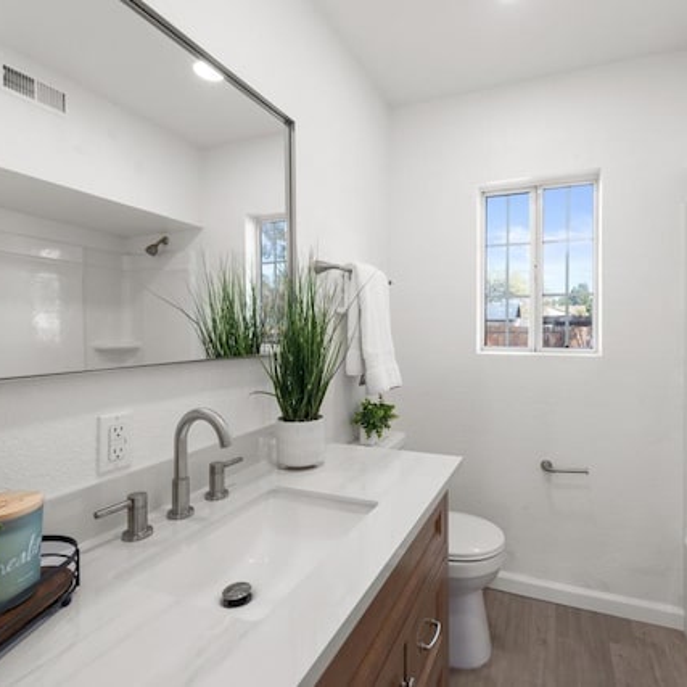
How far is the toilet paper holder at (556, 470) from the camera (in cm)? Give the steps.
Opposite edges: (539, 462), (588, 474)
Physical size ≈ 24.6 cm
Size in pixels = √((588 - 539)² + (474 - 462)²) = 50 px
Focal length ≈ 420 px
Depth = focal length · physical size / size in pixels = 420 · 24.6 / 50 = 206.6 cm
